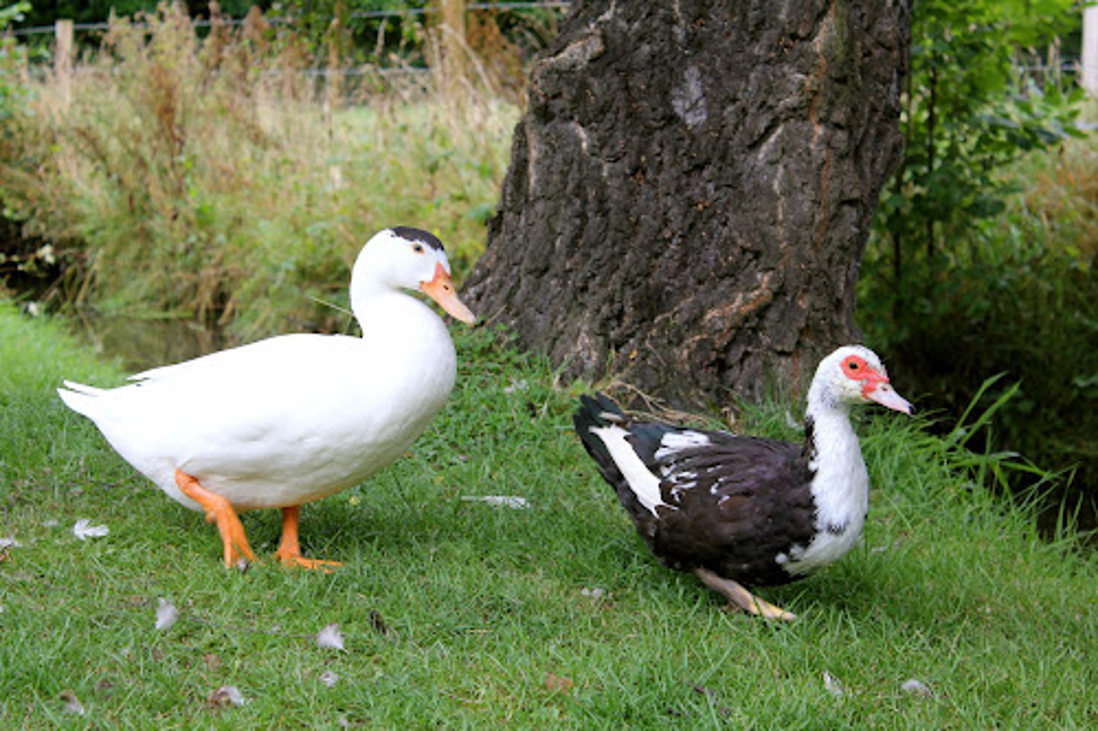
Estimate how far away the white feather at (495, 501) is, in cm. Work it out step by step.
Edges: (460, 498), (530, 504)
True span: about 24.7 cm
Span in pixels = sqrt((530 - 460)^2 + (504 - 498)^2) = 70 px
Focal length: about 1180 px
Depth = focal length * true span / span in pixels = 1180 * 24.7 / 70 = 416.4 cm
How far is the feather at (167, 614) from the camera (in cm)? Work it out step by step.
Edges: (164, 598), (164, 631)
True span: about 8.6 cm
Span in pixels = 631 - 598 = 33 px
Depth = focal length * true span / span in pixels = 1180 * 8.6 / 33 = 307.5 cm
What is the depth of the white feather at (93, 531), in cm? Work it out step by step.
Edges: (72, 532), (108, 528)
True span: about 11.2 cm
Span in pixels = sqrt((108 - 72)^2 + (532 - 528)^2) = 36 px
Depth = focal length * true span / span in pixels = 1180 * 11.2 / 36 = 367.1 cm
